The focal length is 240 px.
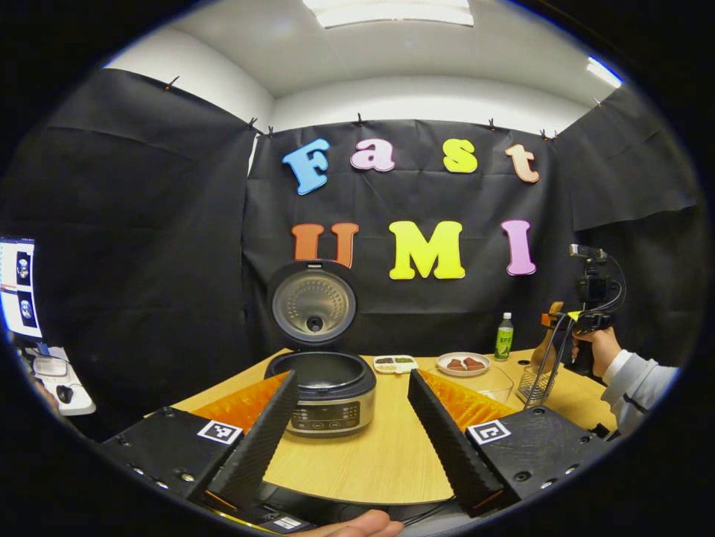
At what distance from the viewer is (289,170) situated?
1156 millimetres

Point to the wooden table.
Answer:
(377,455)

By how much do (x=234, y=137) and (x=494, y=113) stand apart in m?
1.604

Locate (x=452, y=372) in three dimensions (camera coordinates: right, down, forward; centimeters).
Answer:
(30.4, 37.9, 64.7)

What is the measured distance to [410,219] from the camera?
3.528ft

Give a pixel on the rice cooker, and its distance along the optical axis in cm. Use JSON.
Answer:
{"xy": [331, 403], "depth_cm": 34.1}

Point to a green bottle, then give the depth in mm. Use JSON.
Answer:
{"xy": [503, 337], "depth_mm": 720}

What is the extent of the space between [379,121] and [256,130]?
737 millimetres

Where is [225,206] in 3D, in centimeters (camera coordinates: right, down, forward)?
(-64.5, -34.1, 98.8)

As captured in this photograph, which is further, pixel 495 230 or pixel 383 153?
pixel 383 153

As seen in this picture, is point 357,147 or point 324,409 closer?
point 324,409

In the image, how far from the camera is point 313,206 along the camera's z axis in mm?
1131

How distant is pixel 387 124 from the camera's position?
1086 millimetres

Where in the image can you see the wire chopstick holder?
[532, 384]

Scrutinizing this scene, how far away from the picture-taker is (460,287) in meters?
0.999

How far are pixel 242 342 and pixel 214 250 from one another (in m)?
0.529

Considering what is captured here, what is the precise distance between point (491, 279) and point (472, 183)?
1.783ft

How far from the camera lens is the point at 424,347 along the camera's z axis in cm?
99.7

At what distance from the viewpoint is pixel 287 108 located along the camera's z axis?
5.647 feet

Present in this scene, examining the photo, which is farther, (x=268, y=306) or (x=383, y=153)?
(x=383, y=153)

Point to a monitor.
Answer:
(17, 287)

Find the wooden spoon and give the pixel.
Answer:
[546,343]

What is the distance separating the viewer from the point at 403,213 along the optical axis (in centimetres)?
108.0
